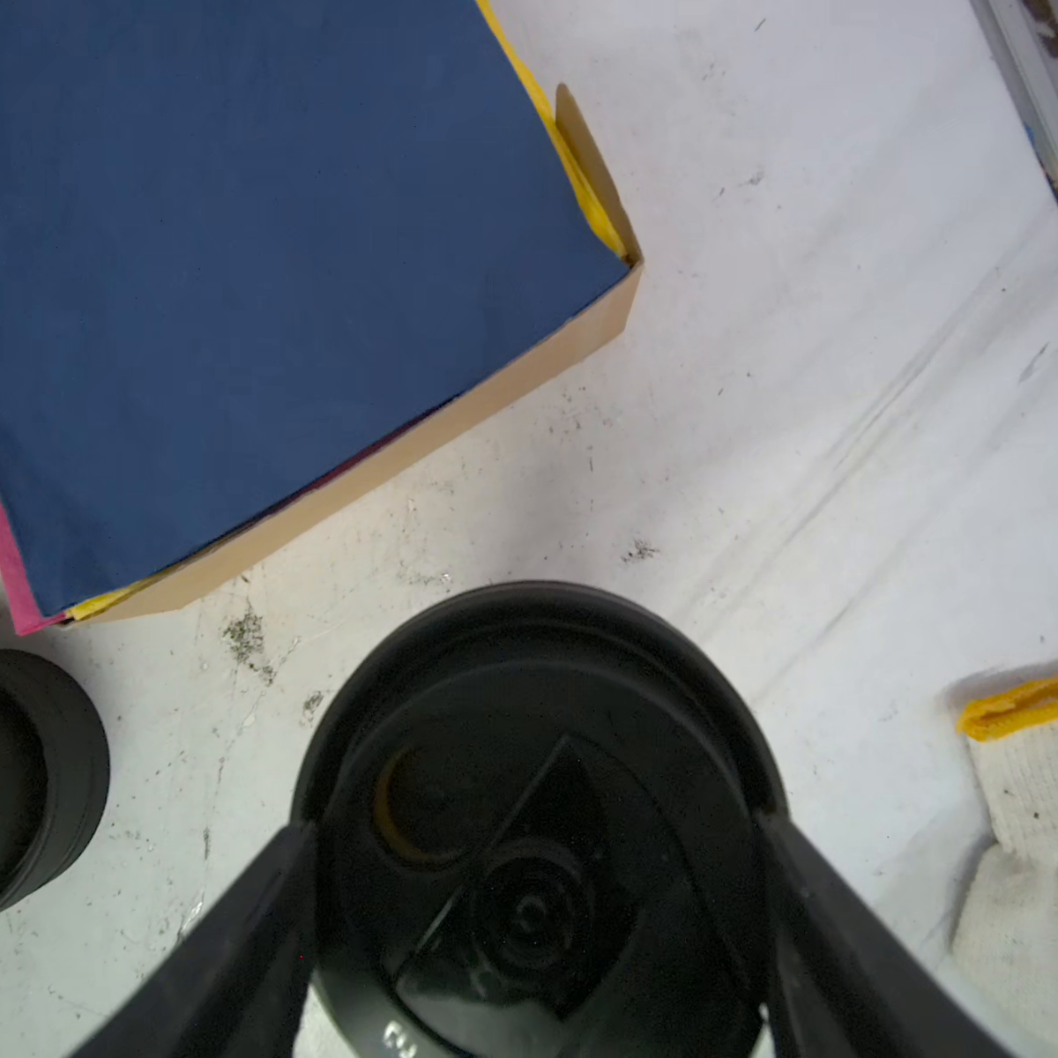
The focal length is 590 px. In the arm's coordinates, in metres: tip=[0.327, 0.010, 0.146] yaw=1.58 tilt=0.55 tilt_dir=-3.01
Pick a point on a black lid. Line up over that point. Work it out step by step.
Black lid: at (536, 826)
Spot straight below the gripper: (532, 855)
Gap right in the image ≈ 0.001 m
Gap up in the image ≈ 0.007 m
Image right, in the arm's axes = (cos(yaw), sin(yaw)) = (cos(1.58), sin(1.58)) = (-0.009, 1.000)
Image up, in the arm's axes = (-sin(yaw), cos(yaw)) = (-1.000, -0.009)
Move = gap right × image right + gap up × image up = 0.001 × (-0.009, 1.000) + 0.007 × (-1.000, -0.009) = (-0.007, 0.001) m
Target = tip + move = (0.327, 0.010) + (-0.007, 0.001) = (0.320, 0.011) m
Distance to move = √((-0.007)² + 0.001²) = 0.007 m
Lined up before the move (within 0.02 m)? 0.007 < 0.02, so yes
